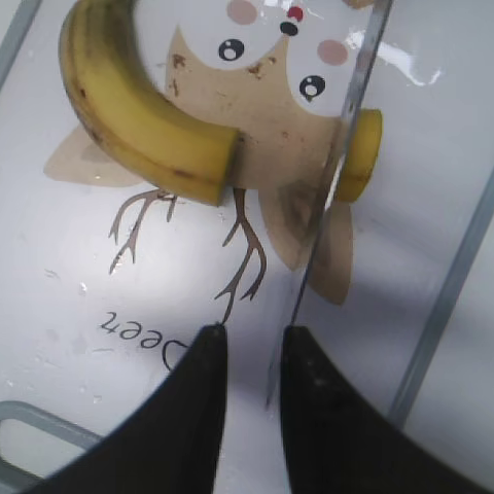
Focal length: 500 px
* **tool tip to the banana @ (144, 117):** 4.4 inches
